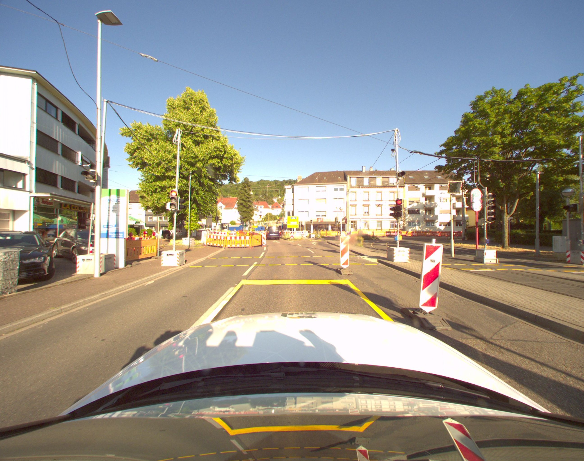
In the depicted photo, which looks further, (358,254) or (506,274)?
(358,254)

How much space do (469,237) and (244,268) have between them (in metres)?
32.1

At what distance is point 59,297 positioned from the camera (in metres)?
4.92

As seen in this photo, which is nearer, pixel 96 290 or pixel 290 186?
pixel 96 290

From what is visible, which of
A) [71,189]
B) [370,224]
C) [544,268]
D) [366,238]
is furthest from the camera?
[370,224]

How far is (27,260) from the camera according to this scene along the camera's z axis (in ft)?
18.8

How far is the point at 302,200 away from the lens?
53206 mm

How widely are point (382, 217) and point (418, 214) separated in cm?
844

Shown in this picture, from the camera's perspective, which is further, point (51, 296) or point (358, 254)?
point (358, 254)

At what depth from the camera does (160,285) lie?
6.27 metres

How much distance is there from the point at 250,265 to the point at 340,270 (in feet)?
12.9

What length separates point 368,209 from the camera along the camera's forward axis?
2003 inches

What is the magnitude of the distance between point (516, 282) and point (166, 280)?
10373 mm

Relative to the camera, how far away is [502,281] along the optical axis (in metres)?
6.09

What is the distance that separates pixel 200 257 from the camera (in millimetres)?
12489

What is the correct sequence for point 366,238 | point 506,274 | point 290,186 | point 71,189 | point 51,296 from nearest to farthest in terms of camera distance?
point 51,296, point 506,274, point 71,189, point 366,238, point 290,186

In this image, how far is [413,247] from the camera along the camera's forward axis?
19.0 meters

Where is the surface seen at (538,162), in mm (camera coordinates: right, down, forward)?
(15424, -4160, 13884)

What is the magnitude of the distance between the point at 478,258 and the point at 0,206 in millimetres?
27437

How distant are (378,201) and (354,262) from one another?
44.7 meters

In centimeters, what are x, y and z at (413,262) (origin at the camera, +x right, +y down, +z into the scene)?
(517, 144, 960)

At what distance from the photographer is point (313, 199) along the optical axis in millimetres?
52458

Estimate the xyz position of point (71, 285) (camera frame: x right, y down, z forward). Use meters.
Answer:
(-6.01, 1.49, 5.85)
